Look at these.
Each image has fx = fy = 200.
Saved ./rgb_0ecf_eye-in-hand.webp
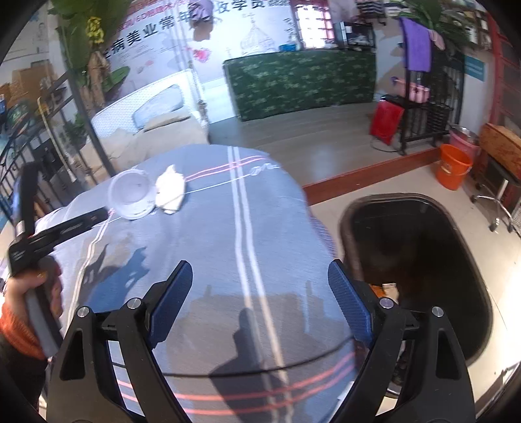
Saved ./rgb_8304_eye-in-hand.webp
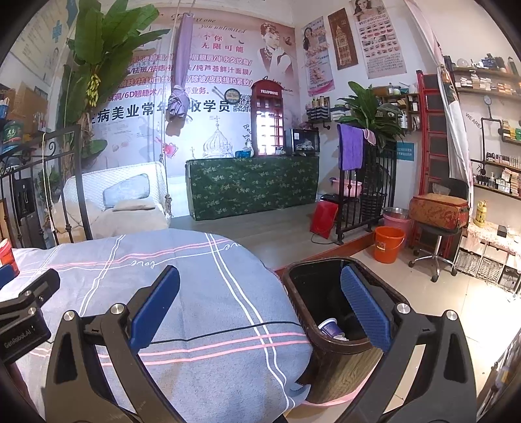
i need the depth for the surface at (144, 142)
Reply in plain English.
2210 mm.
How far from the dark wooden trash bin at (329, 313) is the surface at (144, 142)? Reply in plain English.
The distance is about 2706 mm.
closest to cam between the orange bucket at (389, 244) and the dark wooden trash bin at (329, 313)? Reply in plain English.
The dark wooden trash bin is in front.
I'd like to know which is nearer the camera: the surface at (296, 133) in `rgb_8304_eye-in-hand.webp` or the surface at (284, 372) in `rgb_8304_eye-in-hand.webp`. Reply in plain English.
Closer: the surface at (284, 372) in `rgb_8304_eye-in-hand.webp`
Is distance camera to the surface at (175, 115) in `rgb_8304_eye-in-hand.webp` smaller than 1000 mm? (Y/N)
N.
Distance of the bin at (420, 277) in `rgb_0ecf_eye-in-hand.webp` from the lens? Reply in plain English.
295 mm.
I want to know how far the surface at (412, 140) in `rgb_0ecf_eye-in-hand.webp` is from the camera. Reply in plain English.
Roughly 1085 mm.
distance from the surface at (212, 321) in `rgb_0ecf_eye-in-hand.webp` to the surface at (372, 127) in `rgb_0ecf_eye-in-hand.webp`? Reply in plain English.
1742 mm or so.
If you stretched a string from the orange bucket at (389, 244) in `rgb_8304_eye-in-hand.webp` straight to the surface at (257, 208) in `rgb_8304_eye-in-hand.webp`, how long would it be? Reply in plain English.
Approximately 1687 mm.
